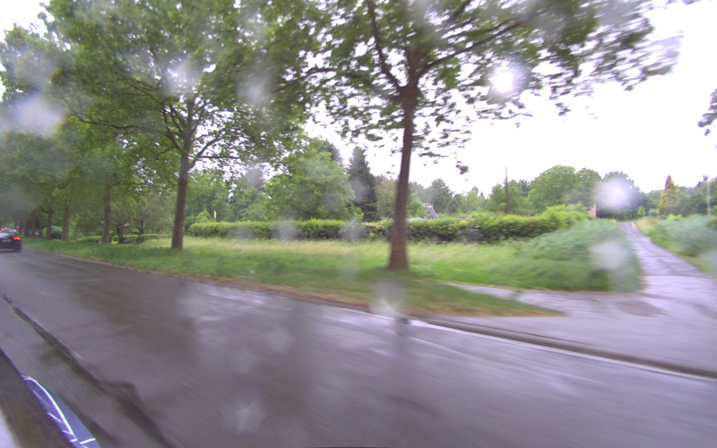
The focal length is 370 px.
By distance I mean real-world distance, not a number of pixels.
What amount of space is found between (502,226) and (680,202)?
71723 mm

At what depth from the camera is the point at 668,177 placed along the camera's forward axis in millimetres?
73571

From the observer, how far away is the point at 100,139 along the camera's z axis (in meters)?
19.7

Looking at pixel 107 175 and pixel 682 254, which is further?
pixel 107 175

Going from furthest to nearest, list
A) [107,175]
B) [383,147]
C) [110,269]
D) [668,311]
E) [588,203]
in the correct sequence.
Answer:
[588,203] > [107,175] > [110,269] > [383,147] > [668,311]

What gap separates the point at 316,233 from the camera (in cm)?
3292

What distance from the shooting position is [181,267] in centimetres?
1226

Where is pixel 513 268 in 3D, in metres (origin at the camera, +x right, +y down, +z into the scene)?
(6.74, 1.88, 15.63)

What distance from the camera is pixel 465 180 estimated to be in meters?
13.1

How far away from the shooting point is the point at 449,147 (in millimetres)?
14194

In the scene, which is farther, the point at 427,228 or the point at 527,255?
the point at 427,228

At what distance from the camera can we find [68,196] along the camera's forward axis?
3315cm

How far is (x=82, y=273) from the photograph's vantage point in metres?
13.8

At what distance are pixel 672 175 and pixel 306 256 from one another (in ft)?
271

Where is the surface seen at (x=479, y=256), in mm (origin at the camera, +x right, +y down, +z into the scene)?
(7157, 1867, 21032)

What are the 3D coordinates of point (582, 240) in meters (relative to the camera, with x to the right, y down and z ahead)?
(10.35, 0.80, 16.84)

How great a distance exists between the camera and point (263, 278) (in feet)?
31.1

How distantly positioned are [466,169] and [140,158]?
19.3 metres

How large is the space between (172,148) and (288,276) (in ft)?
52.9

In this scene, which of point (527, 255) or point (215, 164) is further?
point (215, 164)

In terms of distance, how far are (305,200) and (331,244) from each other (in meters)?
13.0

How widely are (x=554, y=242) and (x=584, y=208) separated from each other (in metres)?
27.7

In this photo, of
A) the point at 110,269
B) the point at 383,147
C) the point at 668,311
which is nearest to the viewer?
the point at 668,311
